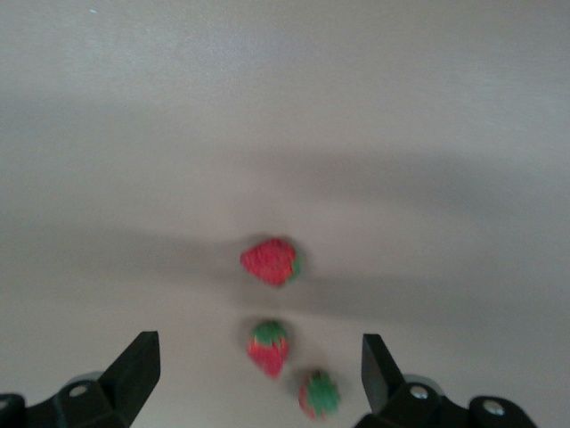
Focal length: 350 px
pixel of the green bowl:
Not visible.
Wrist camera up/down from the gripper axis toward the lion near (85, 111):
No lion in this image.
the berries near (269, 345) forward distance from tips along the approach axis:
7 centimeters.
